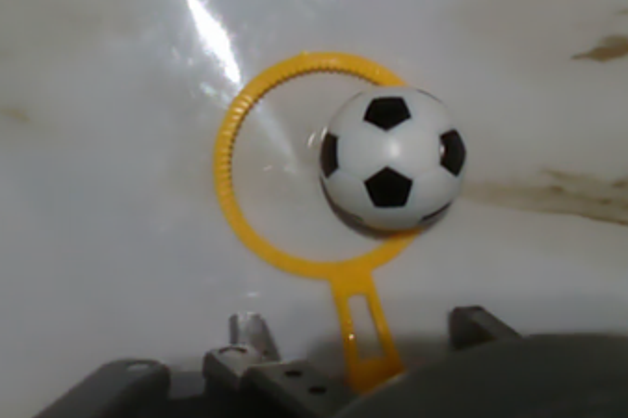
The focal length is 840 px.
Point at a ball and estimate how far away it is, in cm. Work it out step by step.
Location: (394, 151)
Endpoints: (320, 159), (465, 159)
Size in pixels = 465 - 320 = 145 px
Physical size ~ 3.4 cm
Depth = focal length * physical size / size in pixels = 840 * 3.4 / 145 = 19.7 cm
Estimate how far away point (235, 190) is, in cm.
22.5
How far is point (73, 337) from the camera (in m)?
0.23
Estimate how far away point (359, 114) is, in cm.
19.8
